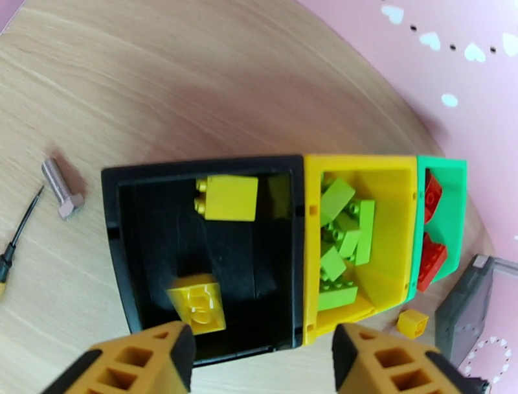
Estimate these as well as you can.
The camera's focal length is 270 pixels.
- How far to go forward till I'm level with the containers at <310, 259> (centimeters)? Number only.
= 8.1
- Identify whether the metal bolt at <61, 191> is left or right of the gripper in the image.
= left
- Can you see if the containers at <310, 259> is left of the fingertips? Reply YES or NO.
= NO
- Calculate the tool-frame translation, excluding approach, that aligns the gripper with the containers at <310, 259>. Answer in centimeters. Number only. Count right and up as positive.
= (3.1, -3.1)
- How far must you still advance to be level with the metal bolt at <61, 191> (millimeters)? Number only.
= 93
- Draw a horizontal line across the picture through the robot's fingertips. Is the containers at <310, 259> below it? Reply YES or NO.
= NO
